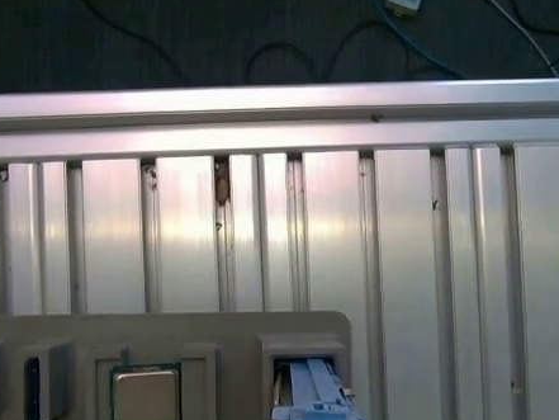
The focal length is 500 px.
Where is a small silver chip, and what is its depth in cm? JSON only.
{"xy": [146, 392], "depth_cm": 25.2}
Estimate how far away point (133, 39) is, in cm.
112.2
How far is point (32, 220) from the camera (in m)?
0.272
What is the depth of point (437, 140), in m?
0.280
